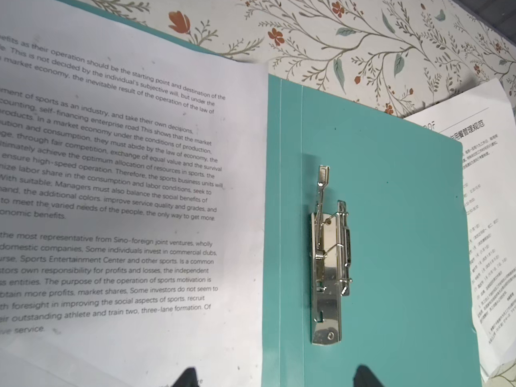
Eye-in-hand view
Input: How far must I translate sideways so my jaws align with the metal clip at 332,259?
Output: I'd say 47mm right.
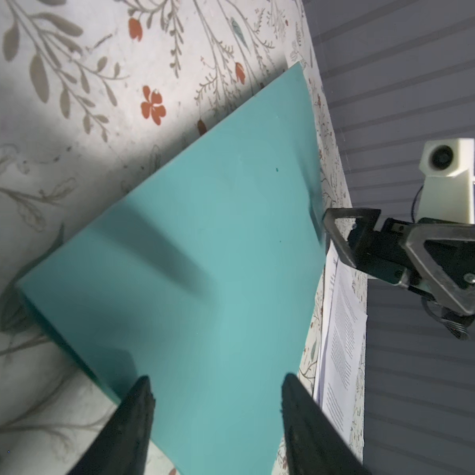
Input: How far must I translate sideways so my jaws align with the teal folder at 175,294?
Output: I'd say 18mm left.
